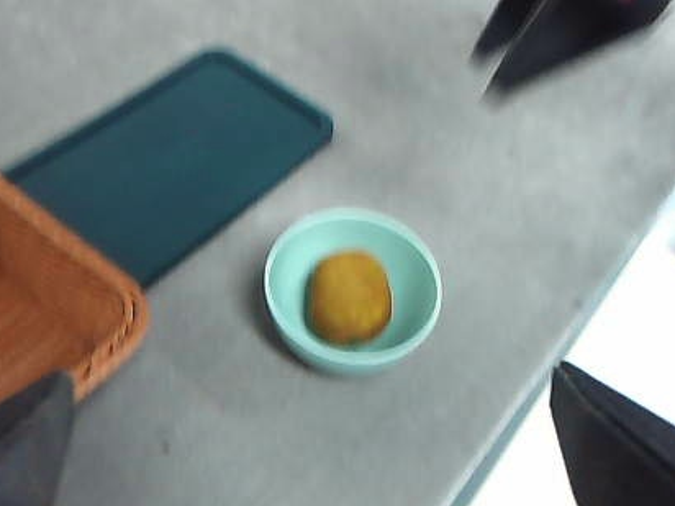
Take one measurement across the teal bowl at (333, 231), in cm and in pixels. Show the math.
Real size ≈ 12.2 cm
Edge pixels: (315, 212), (390, 363)
Size in the image = sqrt((390 - 315)^2 + (363 - 212)^2) = 169 px
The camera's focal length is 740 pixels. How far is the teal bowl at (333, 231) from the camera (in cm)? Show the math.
Distance = focal length * real size / size in the image = 740 * 12.2 / 169 = 53.4 cm
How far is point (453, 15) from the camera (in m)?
0.801
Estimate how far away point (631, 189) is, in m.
0.656
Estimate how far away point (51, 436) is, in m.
0.113
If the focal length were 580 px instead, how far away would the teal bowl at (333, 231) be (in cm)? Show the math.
Distance = focal length * real size / size in the image = 580 * 12.2 / 169 = 41.9 cm
